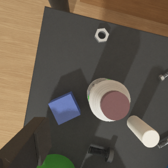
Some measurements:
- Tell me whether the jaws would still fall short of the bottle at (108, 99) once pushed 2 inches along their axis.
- Yes
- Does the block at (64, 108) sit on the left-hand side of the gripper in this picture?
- Yes
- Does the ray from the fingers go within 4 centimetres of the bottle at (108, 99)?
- Yes
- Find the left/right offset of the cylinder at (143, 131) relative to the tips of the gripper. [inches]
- Taken left-right from the claw, the cylinder at (143, 131) is located 1.3 inches right.
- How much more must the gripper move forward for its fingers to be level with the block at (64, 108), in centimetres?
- The fingertips would come level with the block at (64, 108) after a forward move of 13.4 centimetres.
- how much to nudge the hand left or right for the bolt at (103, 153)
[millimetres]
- In the left-right direction, the bolt at (103, 153) is displaced from the claw by 22 millimetres left.
